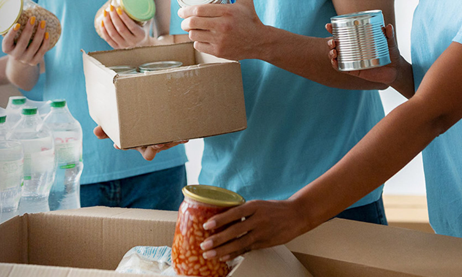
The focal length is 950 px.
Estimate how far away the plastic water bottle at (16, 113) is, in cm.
179.7
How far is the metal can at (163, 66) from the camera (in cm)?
163.4
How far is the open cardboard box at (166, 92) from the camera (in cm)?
148.6
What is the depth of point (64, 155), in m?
1.905
